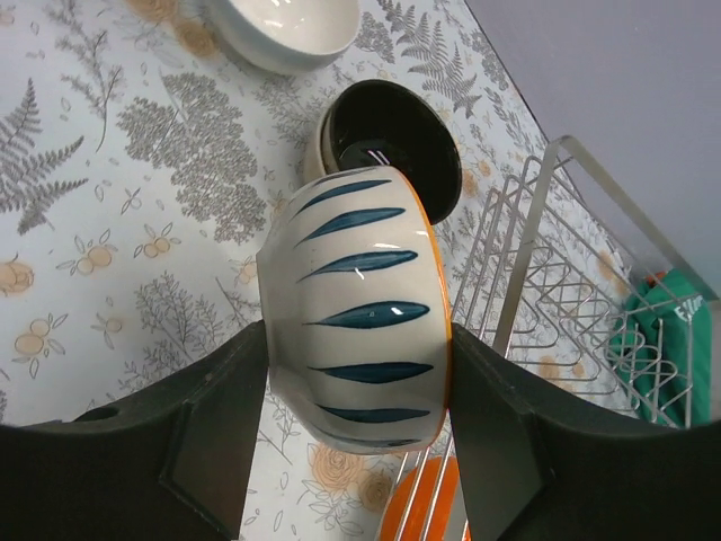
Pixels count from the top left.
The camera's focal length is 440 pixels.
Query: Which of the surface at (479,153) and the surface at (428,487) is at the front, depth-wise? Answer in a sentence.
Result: Of the surface at (479,153) and the surface at (428,487), the one in front from the camera's view is the surface at (428,487).
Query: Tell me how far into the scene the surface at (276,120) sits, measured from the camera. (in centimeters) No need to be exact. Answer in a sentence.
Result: The estimated depth of the surface at (276,120) from the camera is 36 cm.
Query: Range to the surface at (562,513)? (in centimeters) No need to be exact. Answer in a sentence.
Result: The surface at (562,513) lies at roughly 6 cm from the camera.
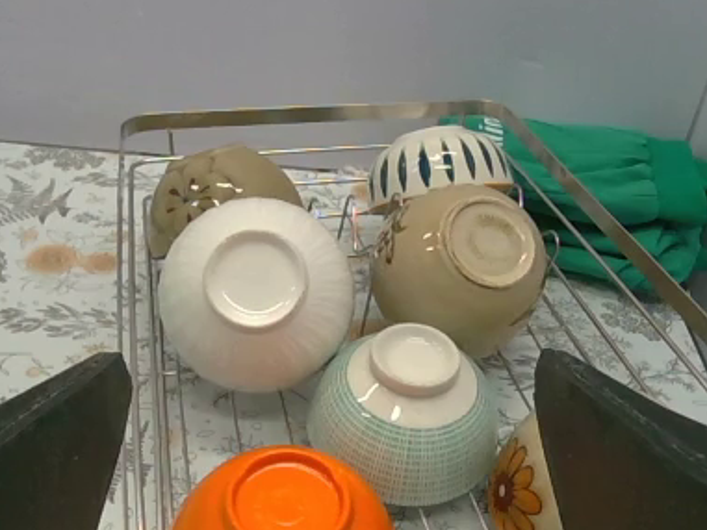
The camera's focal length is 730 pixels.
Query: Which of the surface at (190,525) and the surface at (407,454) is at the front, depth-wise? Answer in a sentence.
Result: Of the surface at (190,525) and the surface at (407,454), the one in front from the camera's view is the surface at (190,525).
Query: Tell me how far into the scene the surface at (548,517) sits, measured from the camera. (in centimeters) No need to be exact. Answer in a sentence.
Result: The estimated depth of the surface at (548,517) from the camera is 34 cm.
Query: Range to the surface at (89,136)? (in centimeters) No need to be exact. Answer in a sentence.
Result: The surface at (89,136) lies at roughly 75 cm from the camera.
